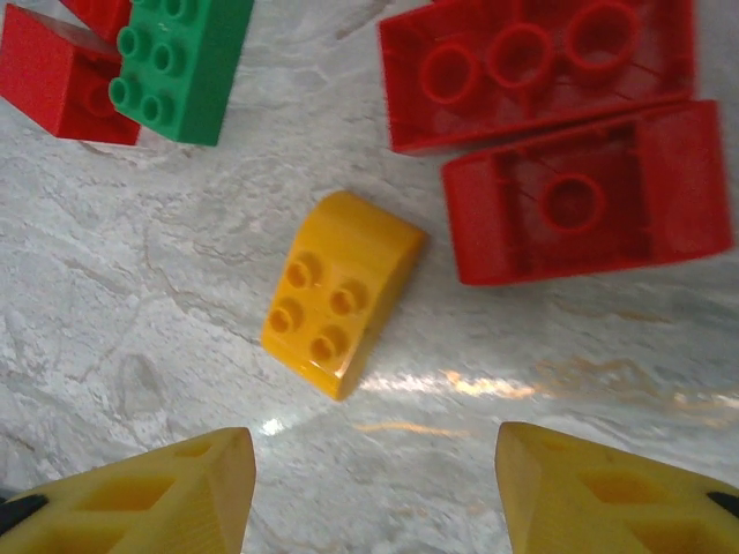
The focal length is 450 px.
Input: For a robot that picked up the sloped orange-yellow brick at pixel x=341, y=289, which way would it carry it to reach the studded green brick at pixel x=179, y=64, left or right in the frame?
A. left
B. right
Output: A
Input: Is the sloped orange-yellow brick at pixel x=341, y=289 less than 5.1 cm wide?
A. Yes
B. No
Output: A
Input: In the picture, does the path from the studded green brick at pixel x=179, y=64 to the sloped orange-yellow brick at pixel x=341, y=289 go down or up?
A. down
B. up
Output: A
